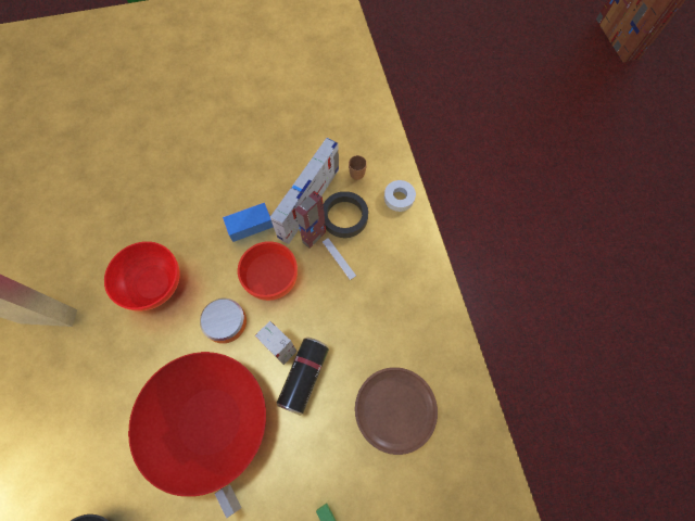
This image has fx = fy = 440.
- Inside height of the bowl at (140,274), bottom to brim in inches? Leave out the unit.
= 2.2
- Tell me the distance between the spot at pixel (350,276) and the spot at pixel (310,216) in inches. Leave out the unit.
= 6.4
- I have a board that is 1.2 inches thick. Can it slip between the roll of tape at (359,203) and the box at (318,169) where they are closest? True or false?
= False.
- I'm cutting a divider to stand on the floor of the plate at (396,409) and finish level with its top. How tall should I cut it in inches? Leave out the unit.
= 0.4
